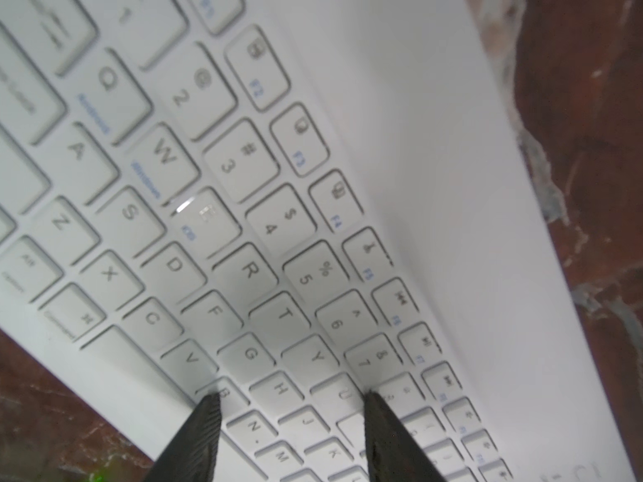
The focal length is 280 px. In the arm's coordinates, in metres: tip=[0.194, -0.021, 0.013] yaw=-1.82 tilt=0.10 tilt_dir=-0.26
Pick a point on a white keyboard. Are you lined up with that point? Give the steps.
White keyboard: at (122, 166)
Spot straight below the gripper: (288, 405)
Gap right in the picture ~ -0.041 m
Gap up in the picture ~ 0.074 m
Picture right, in the arm's axes = (cos(yaw), sin(yaw)) = (cos(-1.82), sin(-1.82)) = (-0.247, -0.969)
Picture up, in the arm's axes = (-sin(yaw), cos(yaw)) = (0.969, -0.247)
Move = gap right * picture right + gap up * picture up = -0.041 * (-0.247, -0.969) + 0.074 * (0.969, -0.247) = (0.082, 0.021) m
Goal = tip + move = (0.194, -0.021) + (0.082, 0.021) = (0.276, 0.000) m
Distance to move = sqrt(0.082**2 + 0.021**2) = 0.085 m
Lined up (within 0.02 m)? 0.085 >= 0.02, so no
